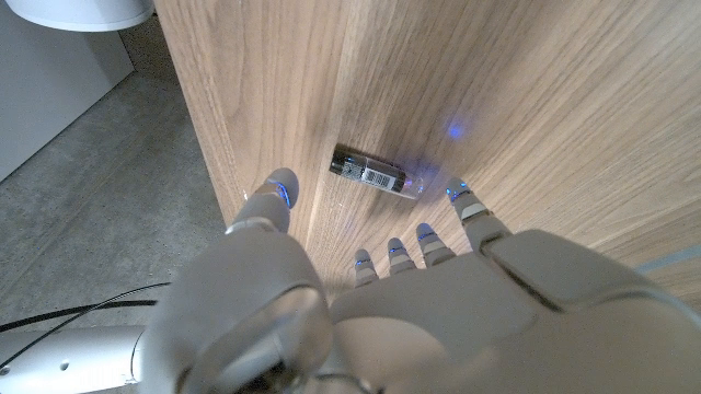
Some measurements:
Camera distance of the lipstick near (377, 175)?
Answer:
Approx. 0.188 metres
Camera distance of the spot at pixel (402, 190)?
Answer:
Approx. 0.196 metres
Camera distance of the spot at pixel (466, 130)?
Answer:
Approx. 0.169 metres
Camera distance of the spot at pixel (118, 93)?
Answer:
Approx. 1.051 metres
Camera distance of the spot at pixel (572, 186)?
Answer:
Approx. 0.192 metres
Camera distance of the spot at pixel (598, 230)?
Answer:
Approx. 0.226 metres
